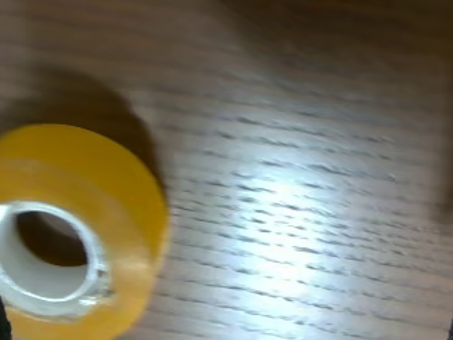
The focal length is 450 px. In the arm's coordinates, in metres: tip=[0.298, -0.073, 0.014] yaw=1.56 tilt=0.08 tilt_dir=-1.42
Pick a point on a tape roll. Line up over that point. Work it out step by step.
Tape roll: pixel (54, 170)
Going straight down, the gripper lands at: (225, 248)
Gap right in the image ~ -0.034 m
Gap up in the image ~ 0.031 m
Image right, in the arm's axes = (cos(yaw), sin(yaw)) = (cos(1.56), sin(1.56)) = (0.011, 1.000)
Image up, in the arm's axes = (-sin(yaw), cos(yaw)) = (-1.000, 0.011)
Move = gap right * image right + gap up * image up = -0.034 * (0.011, 1.000) + 0.031 * (-1.000, 0.011) = (-0.031, -0.034) m
Goal = tip + move = (0.298, -0.073) + (-0.031, -0.034) = (0.267, -0.107) m
Length of the move = sqrt((-0.031)**2 + (-0.034)**2) = 0.046 m
Lined up before the move (within 0.02 m)? 0.046 >= 0.02, so no
